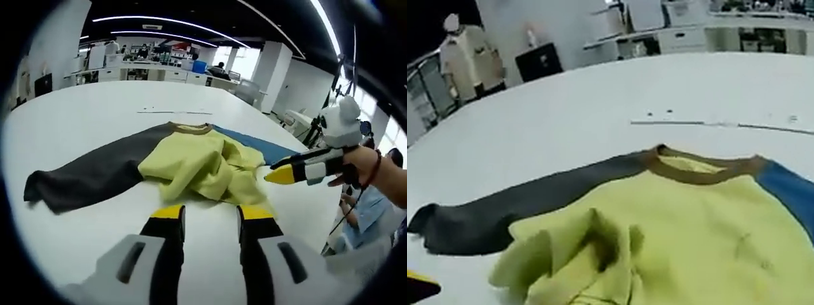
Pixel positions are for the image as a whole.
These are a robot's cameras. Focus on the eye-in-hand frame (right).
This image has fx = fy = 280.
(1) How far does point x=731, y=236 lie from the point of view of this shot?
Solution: 8.0 inches.
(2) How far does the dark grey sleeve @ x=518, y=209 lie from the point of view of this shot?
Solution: 13.3 inches.
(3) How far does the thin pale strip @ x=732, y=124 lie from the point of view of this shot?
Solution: 15.4 inches.
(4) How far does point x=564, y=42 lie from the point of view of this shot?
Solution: 102.4 inches.
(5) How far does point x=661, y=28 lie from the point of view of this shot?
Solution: 85.7 inches.
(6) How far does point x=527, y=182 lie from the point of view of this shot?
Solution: 15.6 inches.
